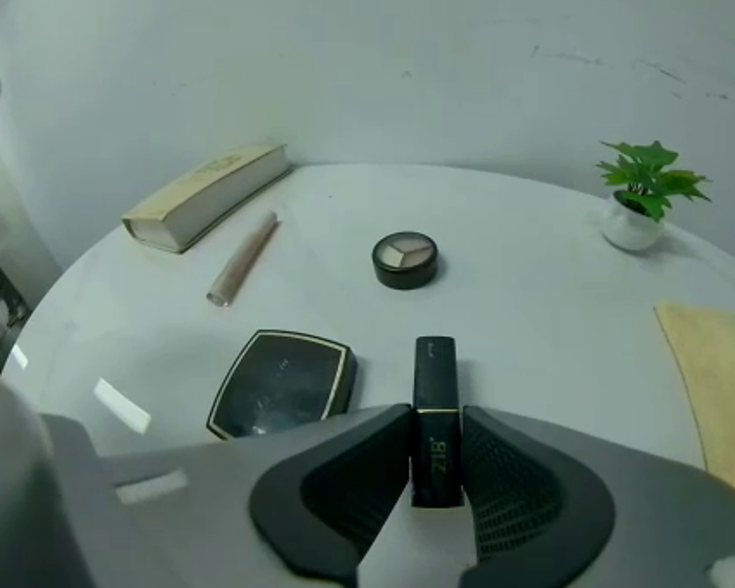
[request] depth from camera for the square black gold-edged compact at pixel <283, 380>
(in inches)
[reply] approx. 5 in
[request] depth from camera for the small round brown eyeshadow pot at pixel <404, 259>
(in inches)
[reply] approx. 7 in
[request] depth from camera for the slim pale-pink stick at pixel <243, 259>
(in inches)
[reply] approx. 9 in
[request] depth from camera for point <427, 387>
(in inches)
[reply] approx. 5 in
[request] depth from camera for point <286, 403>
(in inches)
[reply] approx. 5 in
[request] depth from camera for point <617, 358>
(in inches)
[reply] approx. 4 in
